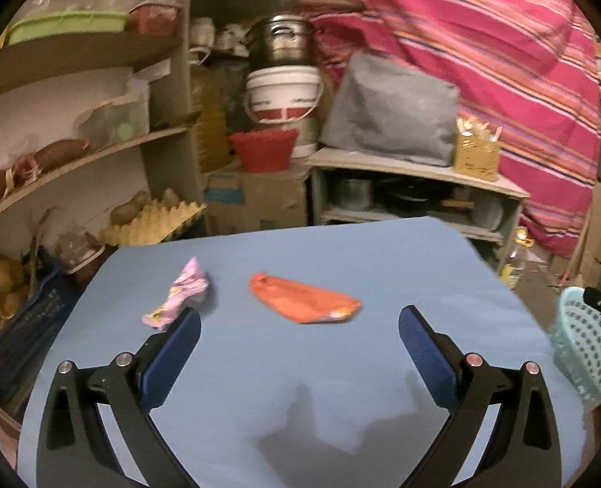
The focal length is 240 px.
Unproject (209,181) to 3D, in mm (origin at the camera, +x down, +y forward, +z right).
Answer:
(-202, 733, -296)

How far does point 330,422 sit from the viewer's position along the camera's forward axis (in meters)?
0.170

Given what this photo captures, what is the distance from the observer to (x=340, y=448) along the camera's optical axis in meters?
0.147

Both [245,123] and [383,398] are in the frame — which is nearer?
[383,398]

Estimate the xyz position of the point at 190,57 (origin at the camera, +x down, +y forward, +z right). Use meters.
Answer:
(-0.686, 0.623, -0.404)

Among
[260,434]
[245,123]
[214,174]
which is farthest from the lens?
[245,123]

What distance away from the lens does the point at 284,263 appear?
36.8cm

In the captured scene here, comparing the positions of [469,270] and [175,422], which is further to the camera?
[469,270]

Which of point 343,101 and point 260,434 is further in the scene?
point 343,101

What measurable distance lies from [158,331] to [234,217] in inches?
21.34

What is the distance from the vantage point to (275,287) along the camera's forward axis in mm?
308

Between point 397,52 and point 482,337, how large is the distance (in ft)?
3.527

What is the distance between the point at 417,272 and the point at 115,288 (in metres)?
0.494

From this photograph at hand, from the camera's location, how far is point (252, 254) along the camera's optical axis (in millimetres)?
389

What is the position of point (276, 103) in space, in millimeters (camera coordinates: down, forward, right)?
(-520, 792, -87)

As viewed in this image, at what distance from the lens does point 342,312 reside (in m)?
0.263

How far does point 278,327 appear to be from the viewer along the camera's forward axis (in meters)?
0.269

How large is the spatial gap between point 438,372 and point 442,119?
0.800 meters

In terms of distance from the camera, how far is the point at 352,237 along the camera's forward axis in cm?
42.1

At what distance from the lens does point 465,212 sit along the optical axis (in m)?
0.799

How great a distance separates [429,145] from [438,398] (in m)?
0.793

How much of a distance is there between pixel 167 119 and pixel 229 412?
30.99 inches

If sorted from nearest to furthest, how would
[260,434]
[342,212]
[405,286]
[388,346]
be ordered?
[260,434], [388,346], [405,286], [342,212]
